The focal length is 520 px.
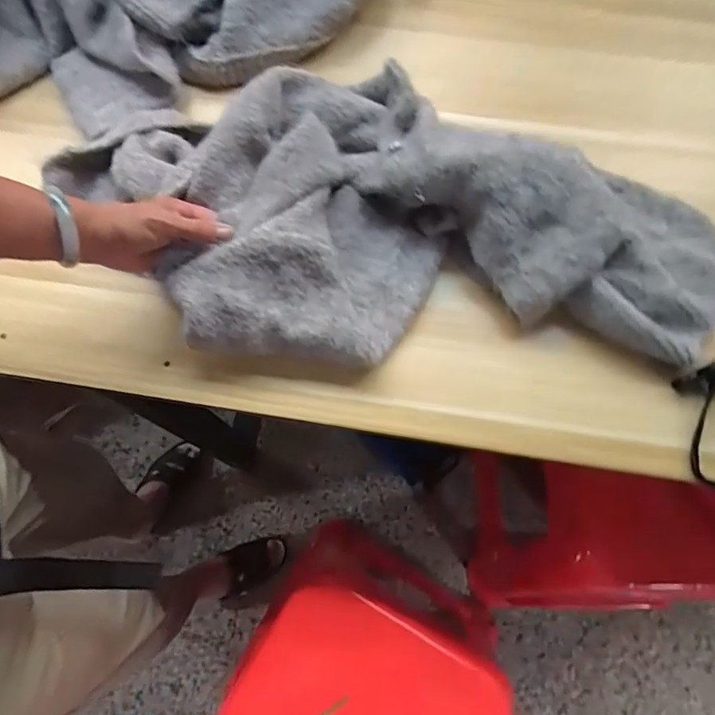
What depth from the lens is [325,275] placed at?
509mm

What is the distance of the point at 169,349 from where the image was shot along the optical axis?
53.9 cm

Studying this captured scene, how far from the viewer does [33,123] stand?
25.05 inches

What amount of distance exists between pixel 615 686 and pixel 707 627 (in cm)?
23.1

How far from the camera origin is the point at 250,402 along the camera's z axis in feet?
1.706

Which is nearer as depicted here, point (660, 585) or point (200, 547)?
point (660, 585)

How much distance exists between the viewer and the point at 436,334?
1.773 feet

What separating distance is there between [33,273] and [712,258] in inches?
29.61

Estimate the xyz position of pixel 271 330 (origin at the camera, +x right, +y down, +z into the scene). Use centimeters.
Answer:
(-8.1, -2.6, 49.6)

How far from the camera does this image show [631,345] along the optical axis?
1.700ft

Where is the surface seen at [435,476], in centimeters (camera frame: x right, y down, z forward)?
(17.4, 26.4, 114.7)

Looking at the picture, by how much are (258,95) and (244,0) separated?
21.6cm

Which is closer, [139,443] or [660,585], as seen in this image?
[660,585]

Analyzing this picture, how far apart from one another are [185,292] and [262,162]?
149 millimetres

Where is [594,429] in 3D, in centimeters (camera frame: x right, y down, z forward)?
(23.5, 7.1, 50.8)

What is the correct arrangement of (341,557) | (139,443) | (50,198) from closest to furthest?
(50,198) < (341,557) < (139,443)

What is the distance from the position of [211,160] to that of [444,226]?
0.248 meters

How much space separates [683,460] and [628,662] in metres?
0.773

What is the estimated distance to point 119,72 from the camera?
0.631 meters

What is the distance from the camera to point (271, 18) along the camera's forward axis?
643 millimetres

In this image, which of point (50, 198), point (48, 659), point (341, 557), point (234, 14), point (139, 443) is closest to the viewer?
point (50, 198)

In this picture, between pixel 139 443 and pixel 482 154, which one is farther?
pixel 139 443

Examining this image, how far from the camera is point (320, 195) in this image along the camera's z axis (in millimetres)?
519
